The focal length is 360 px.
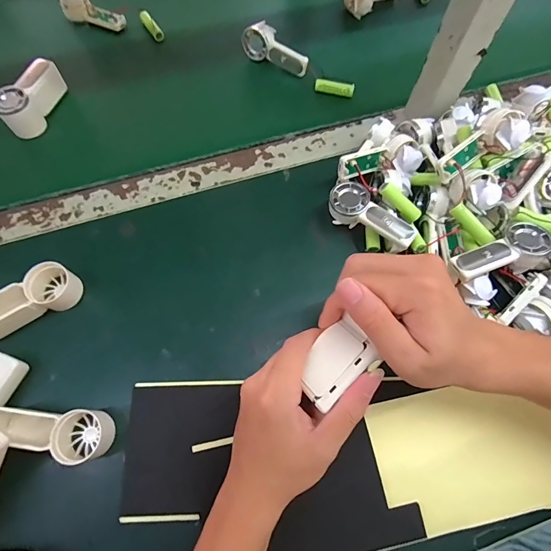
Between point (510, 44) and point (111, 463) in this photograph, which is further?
point (510, 44)

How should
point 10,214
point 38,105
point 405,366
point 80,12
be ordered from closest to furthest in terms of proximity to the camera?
1. point 405,366
2. point 10,214
3. point 38,105
4. point 80,12

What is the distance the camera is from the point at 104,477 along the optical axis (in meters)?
0.307

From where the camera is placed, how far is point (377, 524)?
293 mm

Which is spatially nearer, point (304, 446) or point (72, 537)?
point (304, 446)

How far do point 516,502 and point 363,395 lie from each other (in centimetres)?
19.7

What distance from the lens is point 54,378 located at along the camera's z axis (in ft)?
1.107

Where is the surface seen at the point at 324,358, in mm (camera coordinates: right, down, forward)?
(35, 59, 262)

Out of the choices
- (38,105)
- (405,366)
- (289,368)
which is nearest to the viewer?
(405,366)

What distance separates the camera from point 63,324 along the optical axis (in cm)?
35.4

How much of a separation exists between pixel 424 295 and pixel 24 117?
0.483 meters

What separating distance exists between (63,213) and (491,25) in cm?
46.9

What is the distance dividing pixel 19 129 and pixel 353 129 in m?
0.403

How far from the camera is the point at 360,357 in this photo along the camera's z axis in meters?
0.248

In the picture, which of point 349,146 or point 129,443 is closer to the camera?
point 129,443

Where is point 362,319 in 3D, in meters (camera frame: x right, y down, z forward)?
(0.055, 0.027, 0.228)

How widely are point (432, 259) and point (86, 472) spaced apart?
324 mm

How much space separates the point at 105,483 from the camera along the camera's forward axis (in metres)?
0.305

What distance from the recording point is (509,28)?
100.4cm

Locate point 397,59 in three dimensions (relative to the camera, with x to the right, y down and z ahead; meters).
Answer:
(0.198, -0.350, 0.590)

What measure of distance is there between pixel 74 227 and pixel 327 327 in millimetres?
300

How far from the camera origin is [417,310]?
0.718 ft

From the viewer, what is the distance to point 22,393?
12.89 inches
